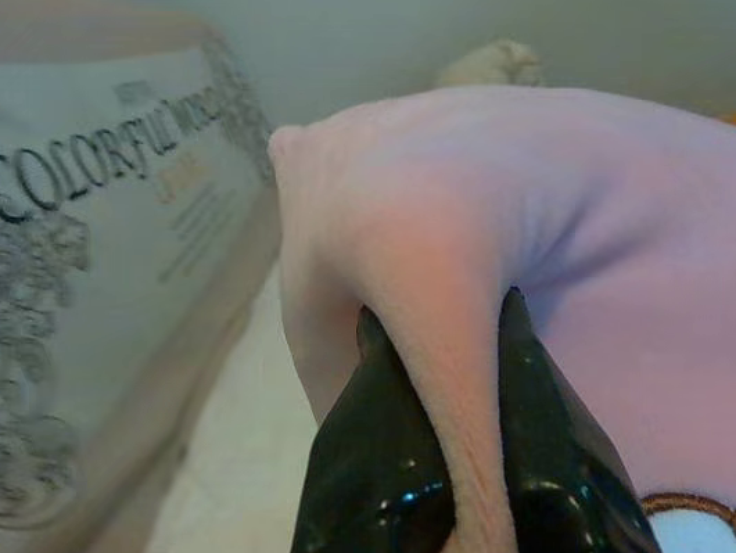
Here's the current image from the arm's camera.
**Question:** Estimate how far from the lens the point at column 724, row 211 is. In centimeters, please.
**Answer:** 12.5 cm.

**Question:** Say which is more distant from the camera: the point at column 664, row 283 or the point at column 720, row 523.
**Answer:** The point at column 664, row 283.

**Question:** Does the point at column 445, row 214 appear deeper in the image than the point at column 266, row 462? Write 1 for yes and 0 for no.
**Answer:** 0

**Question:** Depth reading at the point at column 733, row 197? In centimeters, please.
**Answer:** 12.7 cm.

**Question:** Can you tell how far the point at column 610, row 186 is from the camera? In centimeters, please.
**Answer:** 11.6 cm.

